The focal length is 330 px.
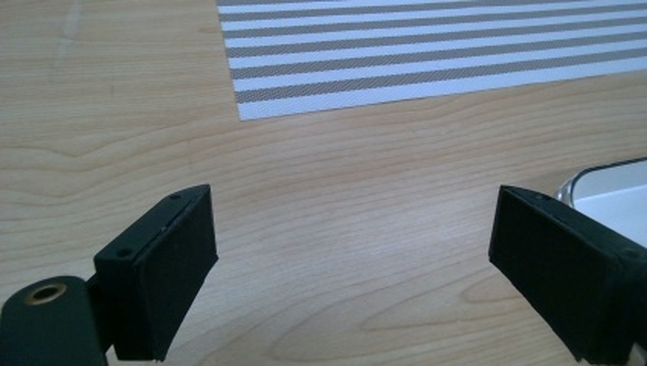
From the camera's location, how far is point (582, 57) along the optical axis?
278mm

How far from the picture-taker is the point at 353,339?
13.8 cm

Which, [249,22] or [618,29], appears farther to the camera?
[618,29]

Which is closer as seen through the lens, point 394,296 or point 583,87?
point 394,296

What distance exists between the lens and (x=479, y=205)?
183mm

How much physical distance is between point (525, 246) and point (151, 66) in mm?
230

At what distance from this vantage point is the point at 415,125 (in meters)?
0.21

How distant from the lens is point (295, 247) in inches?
6.20

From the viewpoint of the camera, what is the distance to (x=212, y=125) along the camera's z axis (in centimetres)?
19.3

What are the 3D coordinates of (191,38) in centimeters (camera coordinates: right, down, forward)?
(-9.4, -10.3, 23.5)

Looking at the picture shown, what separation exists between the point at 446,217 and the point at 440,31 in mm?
180

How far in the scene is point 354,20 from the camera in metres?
0.27

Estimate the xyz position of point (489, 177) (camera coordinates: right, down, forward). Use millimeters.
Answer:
(97, -3, 194)

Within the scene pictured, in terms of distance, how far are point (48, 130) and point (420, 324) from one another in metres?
0.21

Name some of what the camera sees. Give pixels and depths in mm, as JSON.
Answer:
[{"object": "mat", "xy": [426, 52], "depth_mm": 257}]

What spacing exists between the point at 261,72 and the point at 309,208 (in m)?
0.11

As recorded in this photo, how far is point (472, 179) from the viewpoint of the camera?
19.2cm

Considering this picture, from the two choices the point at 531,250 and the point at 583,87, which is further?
the point at 583,87
